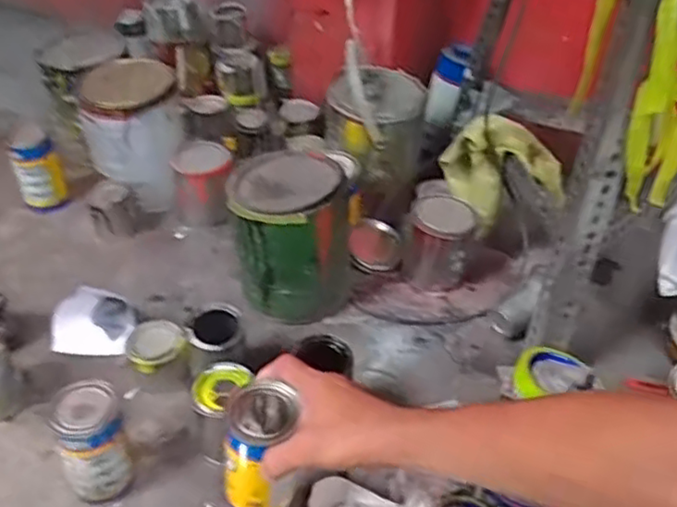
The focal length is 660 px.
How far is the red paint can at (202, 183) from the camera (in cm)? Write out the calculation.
Edge pixels: (202, 139), (202, 226)
Real span ≈ 14.6 cm
Apparent span = 226 − 139 = 87 px
Distance = focal length × real span ÷ apparent span = 660 × 14.6 ÷ 87 = 110.8 cm
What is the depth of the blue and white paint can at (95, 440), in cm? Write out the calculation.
Edge pixels: (77, 381), (107, 500)
Real span ≈ 13.4 cm
Apparent span = √((107 − 77)² + (500 − 381)²) = 123 px
Distance = focal length × real span ÷ apparent span = 660 × 13.4 ÷ 123 = 71.9 cm
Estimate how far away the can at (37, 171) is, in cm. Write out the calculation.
Edge pixels: (23, 123), (53, 208)
Real span ≈ 15.6 cm
Apparent span = √((53 − 23)² + (208 − 123)²) = 90 px
Distance = focal length × real span ÷ apparent span = 660 × 15.6 ÷ 90 = 114.4 cm
